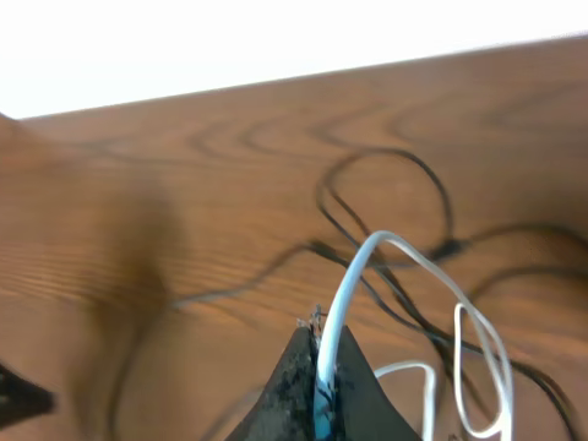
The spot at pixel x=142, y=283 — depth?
about 507mm
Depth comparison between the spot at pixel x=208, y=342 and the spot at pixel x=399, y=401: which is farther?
the spot at pixel x=208, y=342
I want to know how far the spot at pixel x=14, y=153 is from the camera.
about 781mm
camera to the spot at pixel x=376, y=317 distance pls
about 372mm
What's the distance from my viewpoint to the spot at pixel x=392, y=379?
about 344mm
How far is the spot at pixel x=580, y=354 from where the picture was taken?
about 296mm
